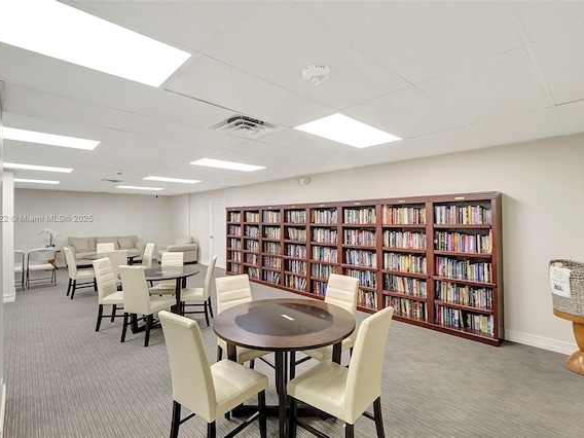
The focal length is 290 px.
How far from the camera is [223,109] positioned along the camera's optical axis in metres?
2.36

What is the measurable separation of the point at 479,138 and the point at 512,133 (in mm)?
290

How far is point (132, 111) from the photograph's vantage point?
2403 millimetres

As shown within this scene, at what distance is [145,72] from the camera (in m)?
1.80

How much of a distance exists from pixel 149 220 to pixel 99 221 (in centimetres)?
155

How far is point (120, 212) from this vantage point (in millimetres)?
10018

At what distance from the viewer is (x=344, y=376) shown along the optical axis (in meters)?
1.89

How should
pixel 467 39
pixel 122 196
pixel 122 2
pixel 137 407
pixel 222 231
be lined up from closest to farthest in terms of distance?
1. pixel 122 2
2. pixel 467 39
3. pixel 137 407
4. pixel 222 231
5. pixel 122 196

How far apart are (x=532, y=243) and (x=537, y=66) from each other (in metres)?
2.42

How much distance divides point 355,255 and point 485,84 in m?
3.31

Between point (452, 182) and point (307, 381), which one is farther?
point (452, 182)

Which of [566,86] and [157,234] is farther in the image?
[157,234]

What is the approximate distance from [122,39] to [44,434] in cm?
258

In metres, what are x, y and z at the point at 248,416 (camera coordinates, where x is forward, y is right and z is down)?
(2.18, -0.33, 1.48)

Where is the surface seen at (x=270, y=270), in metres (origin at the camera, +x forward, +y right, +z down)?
(6.47, -0.47, 1.15)

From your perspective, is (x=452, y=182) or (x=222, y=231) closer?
(x=452, y=182)

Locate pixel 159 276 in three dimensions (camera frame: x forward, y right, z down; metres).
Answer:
(3.92, -1.78, 0.77)

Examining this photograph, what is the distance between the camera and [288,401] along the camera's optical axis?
82.9 inches

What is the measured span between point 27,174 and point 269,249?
4963 millimetres

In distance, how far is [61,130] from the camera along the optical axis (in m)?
2.85

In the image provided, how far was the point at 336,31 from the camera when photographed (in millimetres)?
1402

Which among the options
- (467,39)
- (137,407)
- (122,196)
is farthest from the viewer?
(122,196)

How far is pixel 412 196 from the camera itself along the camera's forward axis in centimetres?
426
